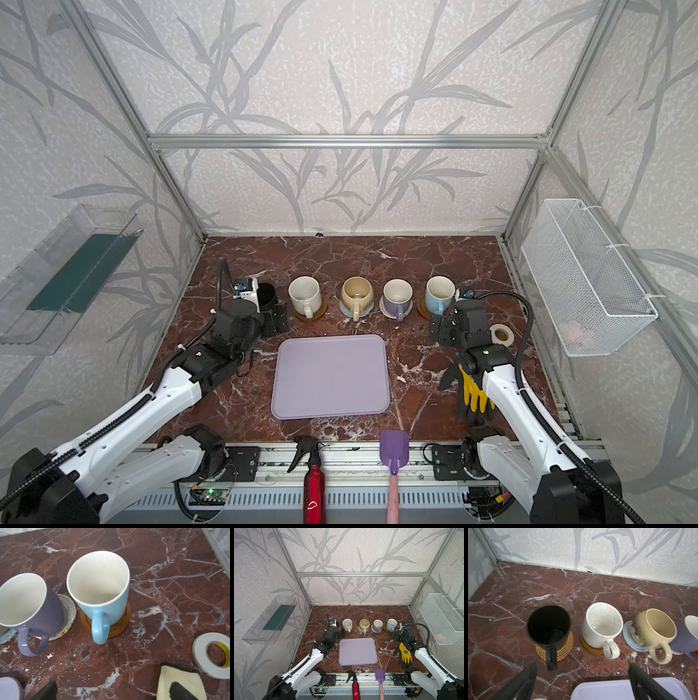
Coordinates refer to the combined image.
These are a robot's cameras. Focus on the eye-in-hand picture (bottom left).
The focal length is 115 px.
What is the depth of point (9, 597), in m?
0.192
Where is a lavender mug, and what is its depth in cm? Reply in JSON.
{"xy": [27, 604], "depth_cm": 22.4}
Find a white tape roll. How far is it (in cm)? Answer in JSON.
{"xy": [217, 655], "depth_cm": 20.4}
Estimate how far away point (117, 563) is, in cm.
16.5
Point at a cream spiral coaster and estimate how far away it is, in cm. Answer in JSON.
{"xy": [69, 614], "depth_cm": 25.7}
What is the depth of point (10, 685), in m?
0.218
